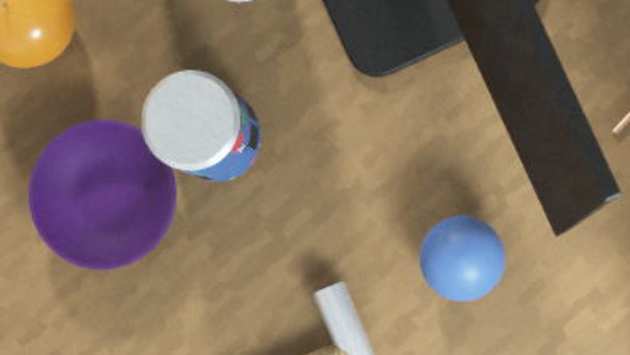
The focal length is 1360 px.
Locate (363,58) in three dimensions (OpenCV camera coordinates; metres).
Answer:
(0.039, -0.096, 1.097)

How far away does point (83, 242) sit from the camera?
1.108 meters

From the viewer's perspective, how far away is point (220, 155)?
39.49 inches

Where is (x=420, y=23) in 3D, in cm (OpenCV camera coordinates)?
(8.5, -12.3, 109.4)

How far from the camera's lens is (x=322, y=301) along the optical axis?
3.509ft

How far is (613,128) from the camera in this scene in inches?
42.46

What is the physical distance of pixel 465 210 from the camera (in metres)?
1.087

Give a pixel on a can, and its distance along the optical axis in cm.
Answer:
[201,126], 100.5 cm

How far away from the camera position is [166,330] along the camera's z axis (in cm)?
110.6

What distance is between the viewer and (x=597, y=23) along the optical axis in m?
1.087

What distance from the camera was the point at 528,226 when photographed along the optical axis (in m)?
1.080
